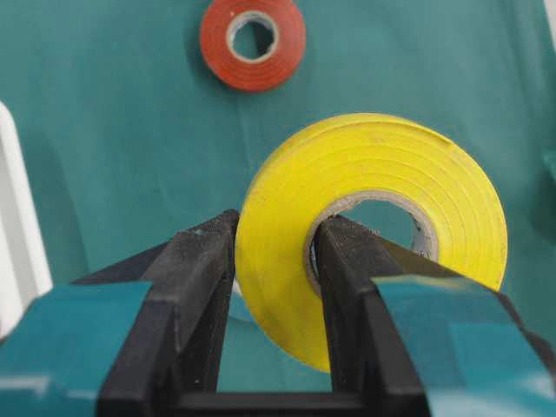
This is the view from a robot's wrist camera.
deeper of the yellow tape roll located at (382, 173) and point (197, 137): Point (197, 137)
d(point (188, 107), the yellow tape roll located at (382, 173)): 29.4 cm
estimated 3D distance, point (337, 37) to point (197, 137): 12.9 cm
depth at point (453, 121): 41.6 cm
depth of point (281, 197): 14.6 cm
point (188, 107) distance to camera: 41.5 cm
depth to point (337, 37): 41.5 cm
